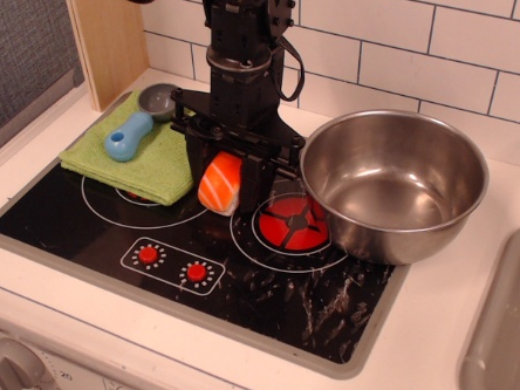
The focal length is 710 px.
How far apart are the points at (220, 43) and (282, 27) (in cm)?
4.0
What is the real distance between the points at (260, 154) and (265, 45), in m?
0.070
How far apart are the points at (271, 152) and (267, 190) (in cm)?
4.5
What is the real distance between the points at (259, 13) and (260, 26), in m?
0.010
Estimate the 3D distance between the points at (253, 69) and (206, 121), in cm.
6.9
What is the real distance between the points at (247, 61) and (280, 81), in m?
0.051
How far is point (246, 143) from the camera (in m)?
0.476
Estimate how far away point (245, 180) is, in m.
0.474
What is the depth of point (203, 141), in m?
0.480
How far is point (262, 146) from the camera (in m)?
0.462
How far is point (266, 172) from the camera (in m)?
0.468
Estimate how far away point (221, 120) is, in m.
0.459
